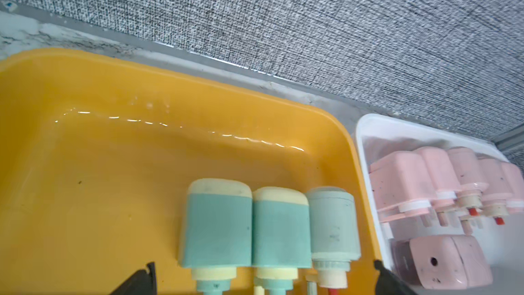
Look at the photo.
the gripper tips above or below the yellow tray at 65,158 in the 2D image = below
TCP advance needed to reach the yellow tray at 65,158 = 0.14 m
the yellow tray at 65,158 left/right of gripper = left
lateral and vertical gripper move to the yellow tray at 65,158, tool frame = left 0.19 m, down 0.02 m
